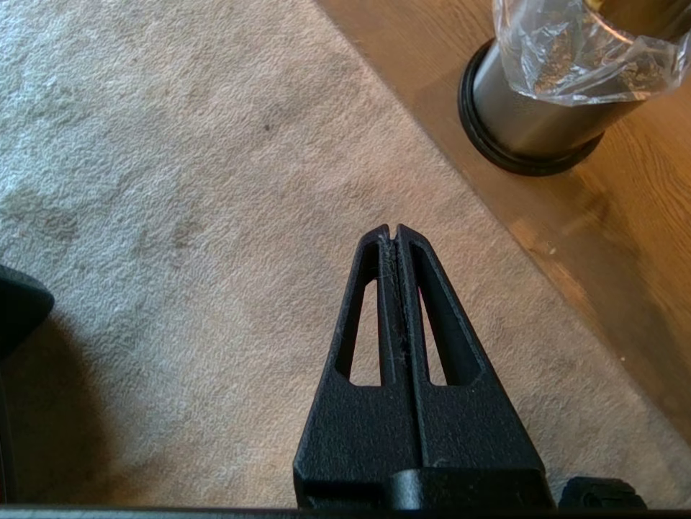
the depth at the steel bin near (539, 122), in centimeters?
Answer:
approximately 59.6 centimeters
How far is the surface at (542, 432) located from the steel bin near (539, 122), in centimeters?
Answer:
approximately 42.0 centimeters
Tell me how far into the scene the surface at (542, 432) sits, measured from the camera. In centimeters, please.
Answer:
approximately 65.1 centimeters
